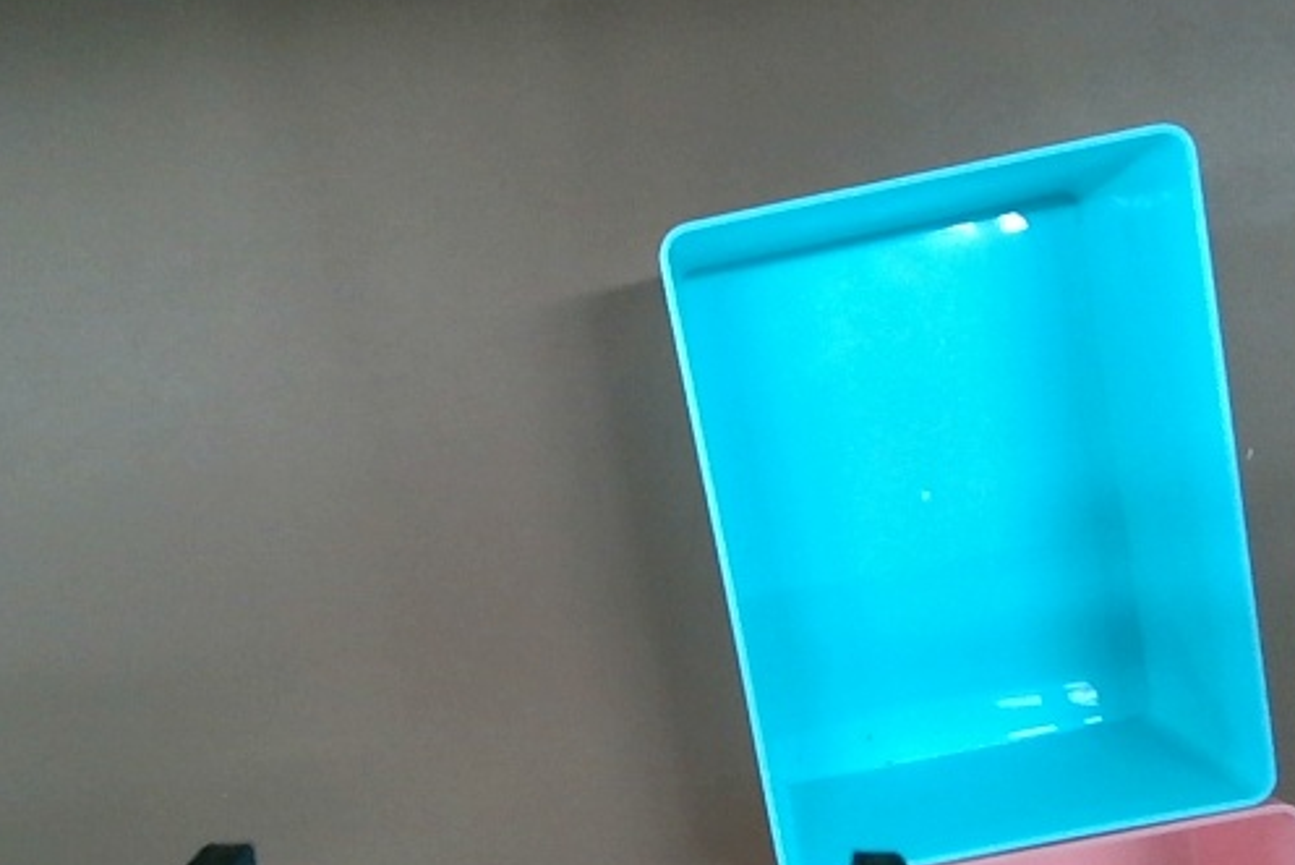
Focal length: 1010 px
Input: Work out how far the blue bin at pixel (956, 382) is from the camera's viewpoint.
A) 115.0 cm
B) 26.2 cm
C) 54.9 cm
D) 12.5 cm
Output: C) 54.9 cm
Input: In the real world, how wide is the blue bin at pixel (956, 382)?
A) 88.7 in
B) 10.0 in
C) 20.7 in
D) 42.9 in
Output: B) 10.0 in
